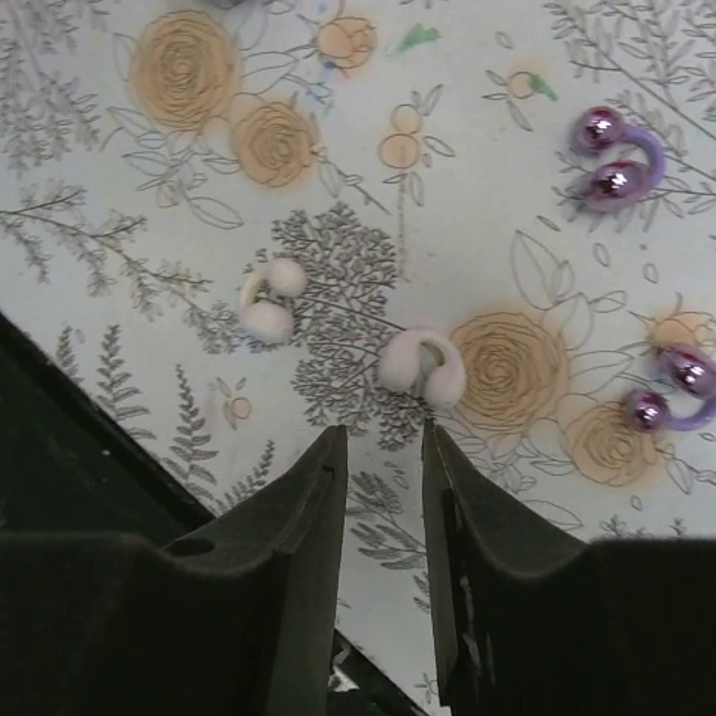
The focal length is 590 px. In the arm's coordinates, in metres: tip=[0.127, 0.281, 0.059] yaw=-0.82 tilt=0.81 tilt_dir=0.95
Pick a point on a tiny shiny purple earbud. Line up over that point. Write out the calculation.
Tiny shiny purple earbud: at (616, 185)
Where the gripper would land: (414, 411)
Offset right in the picture: about 0.059 m
Offset up in the picture: about 0.068 m
Picture right, in the arm's axes = (cos(yaw), sin(yaw)) = (cos(-0.82), sin(-0.82)) = (0.682, -0.731)
Picture up, in the arm's axes = (-sin(yaw), cos(yaw)) = (0.731, 0.682)
Move = offset right * picture right + offset up * picture up = 0.059 * (0.682, -0.731) + 0.068 * (0.731, 0.682) = (0.090, 0.003) m
New position = tip + move = (0.127, 0.281) + (0.090, 0.003) = (0.217, 0.284) m
Distance to move = sqrt(0.090^2 + 0.003^2) = 0.090 m
Already lined up (within 0.02 m)? 0.090 >= 0.02, so no
